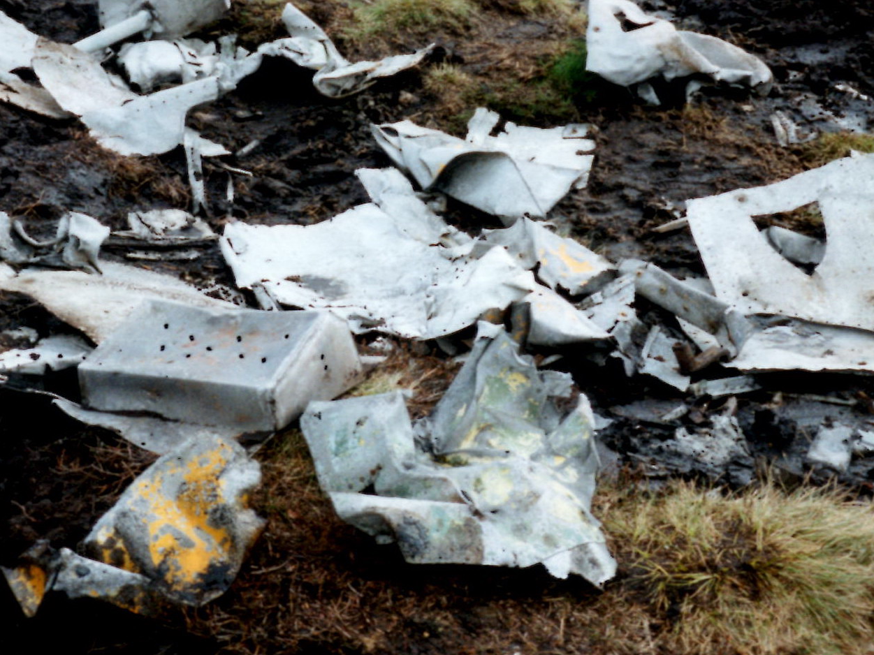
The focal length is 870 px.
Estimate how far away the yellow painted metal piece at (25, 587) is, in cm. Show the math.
Opposite edges: (6, 567), (31, 617)
Real span ≈ 13.2 cm
Span in the image = sqrt((31 - 6)^2 + (617 - 567)^2) = 56 px
Distance from the camera = focal length * real span / span in the image = 870 * 13.2 / 56 = 205.1 cm
